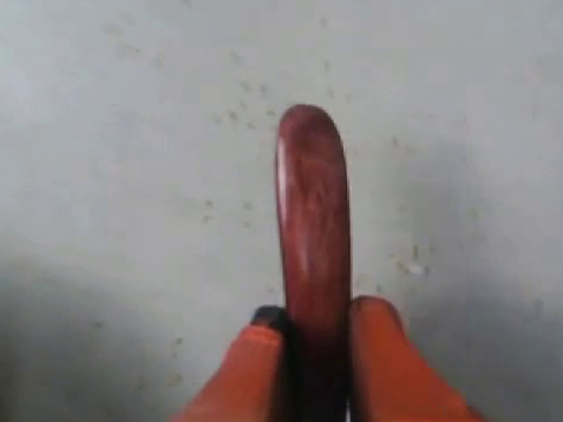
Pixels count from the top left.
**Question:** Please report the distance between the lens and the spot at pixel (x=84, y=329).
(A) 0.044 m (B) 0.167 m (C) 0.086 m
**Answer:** (B) 0.167 m

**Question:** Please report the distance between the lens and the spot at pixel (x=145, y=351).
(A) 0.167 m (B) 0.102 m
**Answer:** (A) 0.167 m

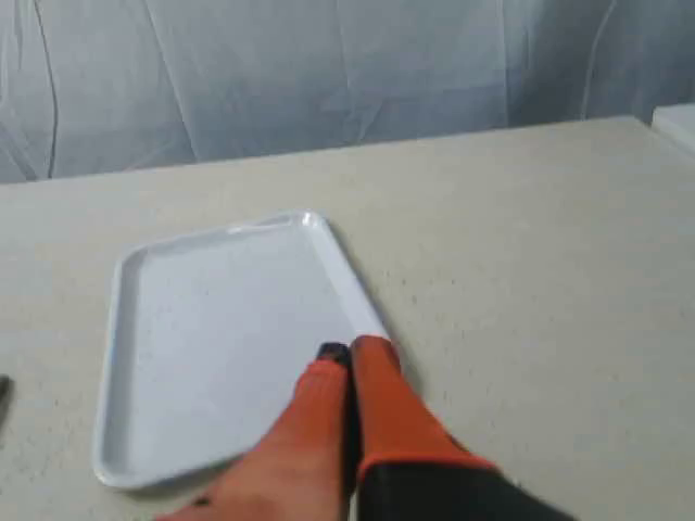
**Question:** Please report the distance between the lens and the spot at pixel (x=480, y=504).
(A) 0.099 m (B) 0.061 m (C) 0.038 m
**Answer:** (B) 0.061 m

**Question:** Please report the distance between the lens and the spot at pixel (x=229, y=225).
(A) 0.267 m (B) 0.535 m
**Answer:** (B) 0.535 m

